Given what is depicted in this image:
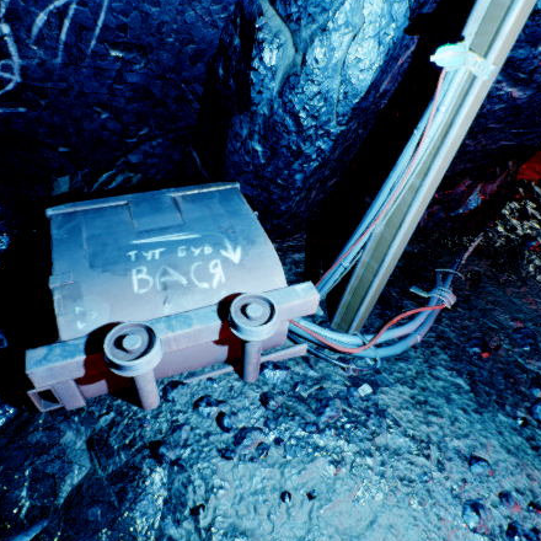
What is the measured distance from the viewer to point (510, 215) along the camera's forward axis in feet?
17.5

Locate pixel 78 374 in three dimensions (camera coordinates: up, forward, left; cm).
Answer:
(-55, 205, 101)

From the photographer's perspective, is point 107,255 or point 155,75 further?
point 155,75

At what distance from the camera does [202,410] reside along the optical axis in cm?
234

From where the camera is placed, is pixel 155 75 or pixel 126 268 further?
pixel 155 75

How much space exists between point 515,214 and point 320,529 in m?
5.06

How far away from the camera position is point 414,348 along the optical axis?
3.04 meters

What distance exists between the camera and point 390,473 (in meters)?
2.21

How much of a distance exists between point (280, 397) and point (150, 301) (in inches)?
40.2

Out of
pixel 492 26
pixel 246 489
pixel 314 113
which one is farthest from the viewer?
pixel 314 113

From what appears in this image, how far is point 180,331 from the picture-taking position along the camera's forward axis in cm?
214

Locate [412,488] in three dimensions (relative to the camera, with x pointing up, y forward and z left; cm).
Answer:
(-122, 216, -79)

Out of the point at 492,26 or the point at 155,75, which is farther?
the point at 155,75

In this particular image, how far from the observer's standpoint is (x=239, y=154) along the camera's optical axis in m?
2.85

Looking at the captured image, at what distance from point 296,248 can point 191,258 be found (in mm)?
1741

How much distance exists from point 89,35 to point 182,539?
8.70 feet

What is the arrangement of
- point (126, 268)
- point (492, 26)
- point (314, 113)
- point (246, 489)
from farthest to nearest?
point (314, 113) > point (126, 268) > point (246, 489) > point (492, 26)

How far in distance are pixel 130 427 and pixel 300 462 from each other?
99 centimetres

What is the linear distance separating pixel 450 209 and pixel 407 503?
10.7ft

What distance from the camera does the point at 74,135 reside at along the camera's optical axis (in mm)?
2877

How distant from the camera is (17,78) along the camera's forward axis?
2334 millimetres

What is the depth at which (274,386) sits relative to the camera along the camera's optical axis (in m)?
2.59

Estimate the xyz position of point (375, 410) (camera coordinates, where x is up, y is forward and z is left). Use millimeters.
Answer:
(-917, 2551, -687)
